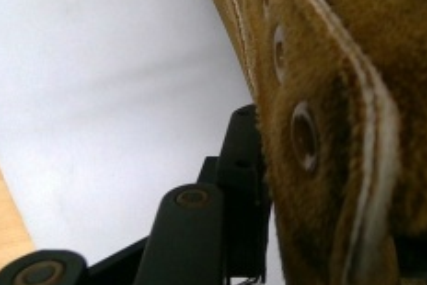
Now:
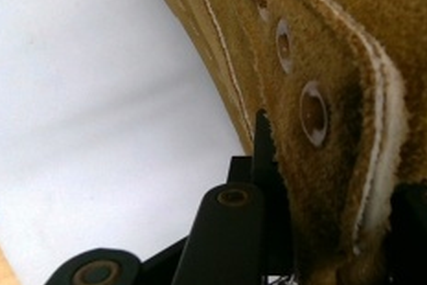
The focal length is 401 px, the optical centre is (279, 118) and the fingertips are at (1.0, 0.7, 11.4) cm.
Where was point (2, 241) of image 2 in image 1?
[22, 207]
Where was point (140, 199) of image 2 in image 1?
[157, 178]
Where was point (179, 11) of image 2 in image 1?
out of view
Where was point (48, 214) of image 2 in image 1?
[69, 185]
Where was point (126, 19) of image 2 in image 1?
out of view
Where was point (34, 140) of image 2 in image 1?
[59, 109]
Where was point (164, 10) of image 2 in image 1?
out of view
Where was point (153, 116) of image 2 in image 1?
[174, 91]
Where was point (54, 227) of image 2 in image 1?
[73, 199]
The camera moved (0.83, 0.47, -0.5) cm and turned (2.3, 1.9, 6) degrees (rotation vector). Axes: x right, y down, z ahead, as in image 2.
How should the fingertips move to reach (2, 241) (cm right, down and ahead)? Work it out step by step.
In image 1: (22, 207)
Lens distortion: small
With the camera's turn undone = (22, 207) rotated by (-2.3, -1.9, -6) degrees = (12, 254)
Shift in y = 254 − 241 = 13 px
Pixels from centre = 254 − 118 = 136 px
Depth = (focal length × move down − pixels from centre × move ahead) ÷ shift = (401 × 0.47 − 136 × (-0.5)) ÷ 13 = (188.47 − (-68)) ÷ 13 = 256.47 ÷ 13 = 19.7 cm
Right of the camera ≈ -13.8 cm
Down from the camera ≈ 6.2 cm
From the fingertips = (right, down, depth) − fingertips = (-13.8, 6.2, 19.7) − (1.0, 0.7, 11.4) = (-14.8, 5.5, 8.3) cm
Between the fingers? no
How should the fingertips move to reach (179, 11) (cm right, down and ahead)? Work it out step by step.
In image 1: out of view, so can't triangulate
Estimated depth ≈ 17.7 cm
Right of the camera = (x − centre x) × depth ÷ focal length = (179 − 279) × 17.7 ÷ 401 = -4.4 cm
Down from the camera = (y − centre y) × depth ÷ focal length = (11 − 118) × 17.7 ÷ 401 = -4.7 cm
From the fingertips = (right, down, depth) − fingertips = (-4.4, -4.7, 17.7) − (1.0, 0.7, 11.4) = (-5.4, -5.4, 6.3) cm
Between the fingers? no
